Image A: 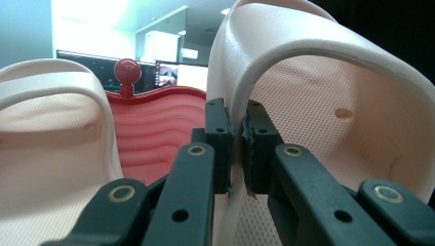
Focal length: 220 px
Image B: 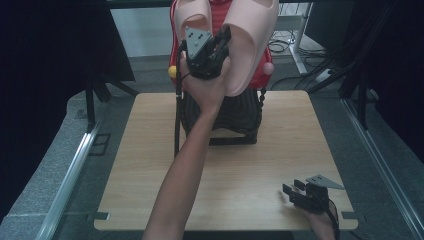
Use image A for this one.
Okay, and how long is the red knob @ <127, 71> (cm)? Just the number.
4.8

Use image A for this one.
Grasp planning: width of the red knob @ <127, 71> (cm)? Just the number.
2.7

